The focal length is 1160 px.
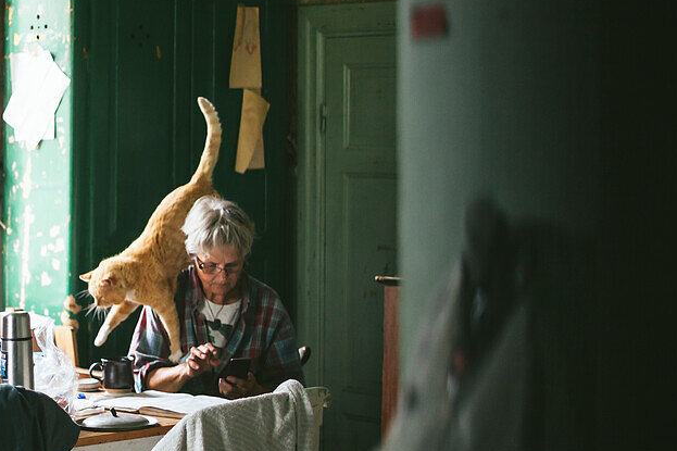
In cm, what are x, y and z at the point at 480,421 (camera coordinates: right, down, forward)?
(5, 7, 41)

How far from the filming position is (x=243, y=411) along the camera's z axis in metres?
2.52

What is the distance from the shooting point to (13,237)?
4.33 meters

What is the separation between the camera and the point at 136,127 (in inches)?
168

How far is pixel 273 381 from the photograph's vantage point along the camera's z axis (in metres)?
3.39

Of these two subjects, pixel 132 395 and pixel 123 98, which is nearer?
pixel 132 395

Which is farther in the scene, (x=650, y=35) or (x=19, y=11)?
(x=19, y=11)

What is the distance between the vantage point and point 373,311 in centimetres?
454

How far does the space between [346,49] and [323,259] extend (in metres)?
0.85

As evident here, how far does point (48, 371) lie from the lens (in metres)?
2.98

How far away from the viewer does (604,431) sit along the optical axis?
0.40 meters

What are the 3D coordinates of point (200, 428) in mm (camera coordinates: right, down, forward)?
(-284, 417, 2404)

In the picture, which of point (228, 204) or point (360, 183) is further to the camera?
point (360, 183)

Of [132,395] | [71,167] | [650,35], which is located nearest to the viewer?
[650,35]

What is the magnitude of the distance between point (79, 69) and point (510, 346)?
12.6 feet

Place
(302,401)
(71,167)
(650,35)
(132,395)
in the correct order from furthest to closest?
(71,167), (132,395), (302,401), (650,35)

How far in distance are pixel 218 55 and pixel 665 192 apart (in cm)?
418

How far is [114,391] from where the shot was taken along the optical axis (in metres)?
3.23

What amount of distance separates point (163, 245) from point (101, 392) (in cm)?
46

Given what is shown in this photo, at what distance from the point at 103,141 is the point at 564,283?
390 cm

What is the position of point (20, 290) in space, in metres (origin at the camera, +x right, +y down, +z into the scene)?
(-1.19, 0.25, 4.31)

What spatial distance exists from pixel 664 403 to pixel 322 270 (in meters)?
4.33

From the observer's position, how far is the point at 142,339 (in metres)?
3.46
